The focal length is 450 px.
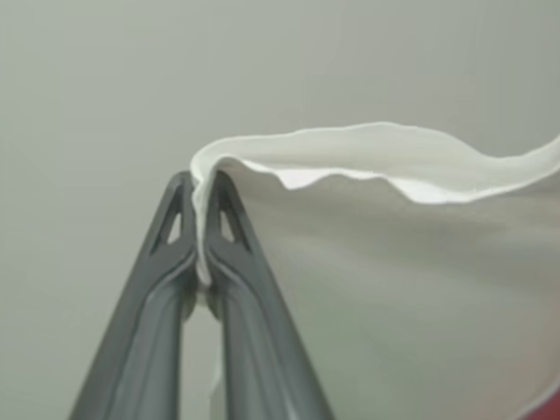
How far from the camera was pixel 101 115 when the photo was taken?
54.6 centimetres

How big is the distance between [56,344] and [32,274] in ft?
0.336

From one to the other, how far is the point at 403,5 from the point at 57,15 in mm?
477

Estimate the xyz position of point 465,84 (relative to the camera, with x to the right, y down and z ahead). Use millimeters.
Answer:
(266, -186, 705)

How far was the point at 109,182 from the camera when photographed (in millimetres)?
565

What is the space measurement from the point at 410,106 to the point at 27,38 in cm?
53.6

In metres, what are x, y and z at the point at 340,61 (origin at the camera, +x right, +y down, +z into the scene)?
(0.083, -0.208, 0.636)

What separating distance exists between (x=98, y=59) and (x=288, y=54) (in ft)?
0.844

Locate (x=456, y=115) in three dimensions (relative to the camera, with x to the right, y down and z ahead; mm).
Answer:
(252, -141, 708)

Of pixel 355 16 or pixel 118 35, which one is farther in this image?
pixel 355 16

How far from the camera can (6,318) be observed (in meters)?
0.554

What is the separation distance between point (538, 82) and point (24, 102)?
0.744 metres

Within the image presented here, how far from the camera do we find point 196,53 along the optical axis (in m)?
0.570

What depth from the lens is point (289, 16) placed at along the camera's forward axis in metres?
0.601

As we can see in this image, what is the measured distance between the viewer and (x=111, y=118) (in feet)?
1.806

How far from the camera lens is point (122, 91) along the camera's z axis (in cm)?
54.9

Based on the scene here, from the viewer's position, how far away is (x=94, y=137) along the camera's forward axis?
54.8cm

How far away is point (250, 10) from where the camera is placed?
0.582 meters

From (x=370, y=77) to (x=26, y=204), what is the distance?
19.79 inches
